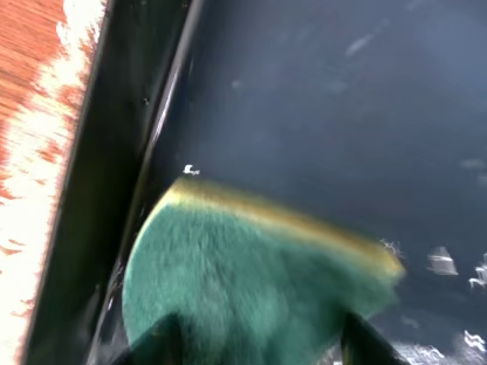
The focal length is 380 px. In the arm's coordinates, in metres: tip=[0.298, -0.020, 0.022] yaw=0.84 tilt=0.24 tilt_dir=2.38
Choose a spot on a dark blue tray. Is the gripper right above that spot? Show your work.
Dark blue tray: pixel (379, 129)
Spot straight below the gripper: (258, 334)
Offset right in the picture ≈ 0.035 m
Offset up in the picture ≈ 0.050 m
Picture right, in the arm's axes = (cos(yaw), sin(yaw)) = (cos(0.84), sin(0.84)) = (0.667, 0.745)
Picture up, in the arm's axes = (-sin(yaw), cos(yaw)) = (-0.745, 0.667)
Move = offset right × picture right + offset up × picture up = 0.035 × (0.667, 0.745) + 0.050 × (-0.745, 0.667) = (-0.014, 0.059) m
New position = tip + move = (0.298, -0.020) + (-0.014, 0.059) = (0.284, 0.039) m
Length of the move = √((-0.014)² + 0.059²) = 0.061 m
Lined up (within 0.02 m)? 0.061 ≥ 0.02, so no
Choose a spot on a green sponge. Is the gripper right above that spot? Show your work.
Green sponge: pixel (238, 281)
Spot straight below the gripper: (258, 334)
Offset right in the picture ≈ -0.005 m
Offset up in the picture ≈ 0.014 m
Picture right, in the arm's axes = (cos(yaw), sin(yaw)) = (cos(0.84), sin(0.84)) = (0.667, 0.745)
Picture up, in the arm's axes = (-sin(yaw), cos(yaw)) = (-0.745, 0.667)
Move = offset right × picture right + offset up × picture up = -0.005 × (0.667, 0.745) + 0.014 × (-0.745, 0.667) = (-0.014, 0.006) m
New position = tip + move = (0.298, -0.020) + (-0.014, 0.006) = (0.284, -0.014) m
Length of the move = √((-0.014)² + 0.006²) = 0.015 m
Lined up (within 0.02 m)? 0.015 < 0.02, so yes
